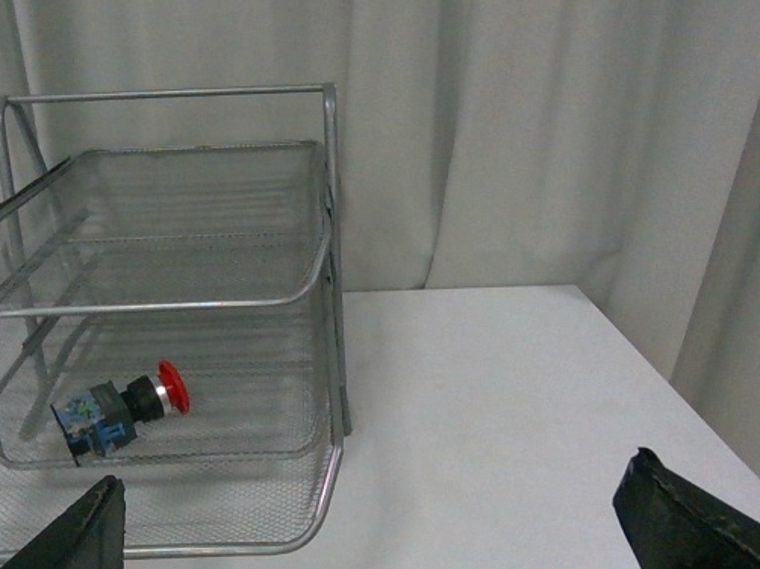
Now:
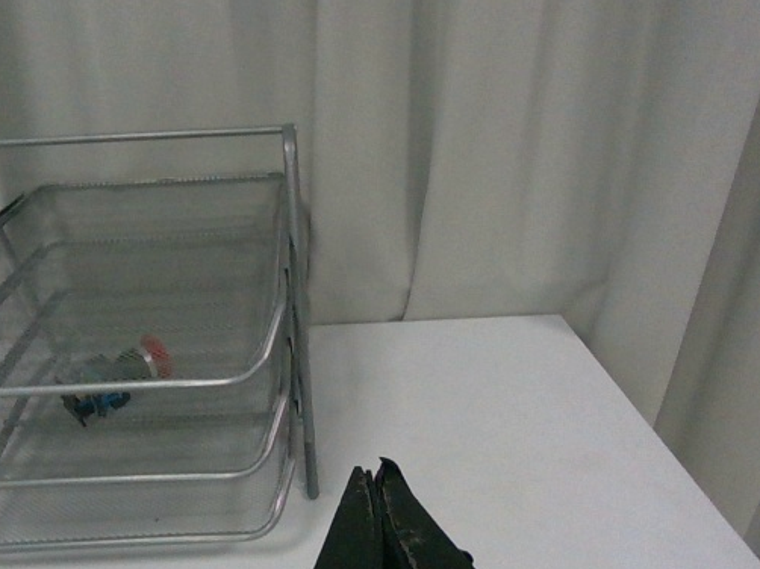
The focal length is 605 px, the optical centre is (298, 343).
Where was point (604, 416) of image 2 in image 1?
[620, 371]
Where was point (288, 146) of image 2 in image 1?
[329, 102]
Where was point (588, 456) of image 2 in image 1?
[605, 403]
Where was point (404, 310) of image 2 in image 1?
[427, 278]
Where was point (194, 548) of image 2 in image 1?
[236, 475]
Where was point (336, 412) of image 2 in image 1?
[365, 364]
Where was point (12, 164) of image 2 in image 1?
[61, 129]
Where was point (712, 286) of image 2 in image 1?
[723, 255]
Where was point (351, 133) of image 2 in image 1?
[382, 102]
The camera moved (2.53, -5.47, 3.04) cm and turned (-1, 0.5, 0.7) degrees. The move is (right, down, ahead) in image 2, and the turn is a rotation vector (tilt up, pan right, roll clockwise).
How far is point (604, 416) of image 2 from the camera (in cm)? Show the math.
Match in image 1: (620, 371)
Lens distortion: small
Without the rotation = (620, 371) rotated by (1, -0.5, -0.7) degrees = (613, 356)
Parallax in y = 356 - 416 = -60 px
Pixels from centre = 356 - 343 = 13 px
Depth = (focal length × move down - pixels from centre × move ahead) / parallax = (605 × (-5.47) - 13 × 3.04) / (-60) = (-3309.35 - 39.52) / (-60) = -3348.87 / (-60) = 55.8 cm
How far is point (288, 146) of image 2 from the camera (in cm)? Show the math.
Match in image 1: (329, 102)
Lens distortion: small
Without the rotation = (329, 102) rotated by (1, -0.5, -0.7) degrees = (321, 89)
Parallax in y = 89 - 146 = -57 px
Pixels from centre = 89 - 343 = -254 px
Depth = (focal length × move down - pixels from centre × move ahead) / parallax = (605 × (-5.47) - (-254) × 3.04) / (-57) = (-3309.35 - (-772.16)) / (-57) = -2537.19 / (-57) = 44.5 cm
